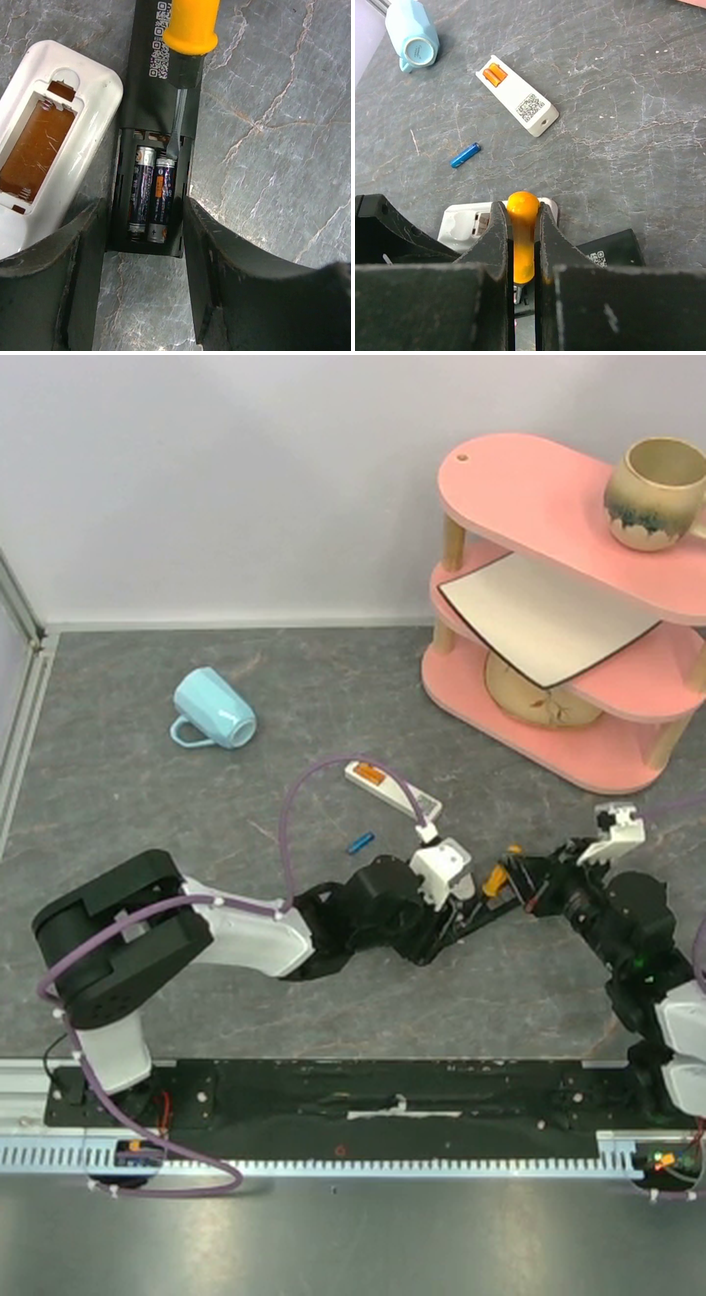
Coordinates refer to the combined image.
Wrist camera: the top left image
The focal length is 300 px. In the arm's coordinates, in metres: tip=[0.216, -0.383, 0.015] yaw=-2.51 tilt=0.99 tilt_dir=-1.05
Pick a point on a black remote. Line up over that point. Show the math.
Black remote: at (156, 69)
Going straight down, the gripper lands at: (144, 207)
Gap right in the image ≈ 0.004 m
Gap up in the image ≈ 0.069 m
Image right, in the arm's axes = (cos(yaw), sin(yaw)) = (cos(-2.51), sin(-2.51)) = (-0.807, -0.590)
Image up, in the arm's axes = (-sin(yaw), cos(yaw)) = (0.590, -0.807)
Move = gap right × image right + gap up × image up = 0.004 × (-0.807, -0.590) + 0.069 × (0.590, -0.807) = (0.037, -0.058) m
Goal = tip + move = (0.216, -0.383) + (0.037, -0.058) = (0.253, -0.441) m
Length of the move = √(0.037² + (-0.058)²) = 0.069 m
Lined up before moving (within 0.02 m)? 0.069 ≥ 0.02, so no
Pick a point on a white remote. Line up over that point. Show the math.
White remote: at (22, 160)
Going straight down, the gripper lands at: (144, 207)
Gap right in the image ≈ -0.058 m
Gap up in the image ≈ 0.022 m
Image right, in the arm's axes = (cos(yaw), sin(yaw)) = (cos(-2.51), sin(-2.51)) = (-0.807, -0.590)
Image up, in the arm's axes = (-sin(yaw), cos(yaw)) = (0.590, -0.807)
Move = gap right × image right + gap up × image up = -0.058 × (-0.807, -0.590) + 0.022 × (0.590, -0.807) = (0.060, 0.016) m
Goal = tip + move = (0.216, -0.383) + (0.060, 0.016) = (0.276, -0.367) m
Length of the move = √(0.060² + 0.016²) = 0.062 m
Lined up before moving (within 0.02 m)? 0.062 ≥ 0.02, so no
